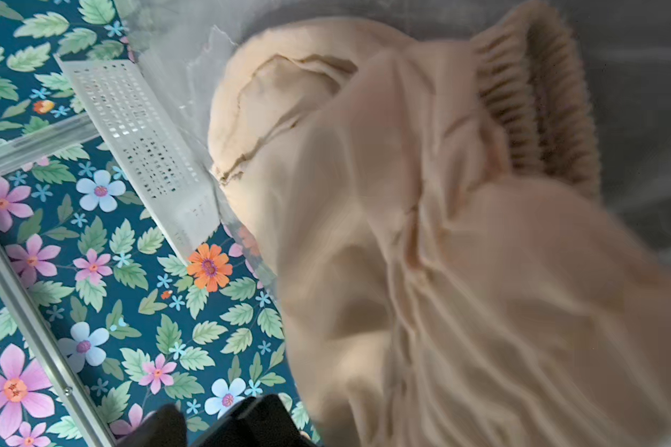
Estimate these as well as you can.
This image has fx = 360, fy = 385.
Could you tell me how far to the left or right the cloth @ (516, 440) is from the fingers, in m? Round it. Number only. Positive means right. 0.03
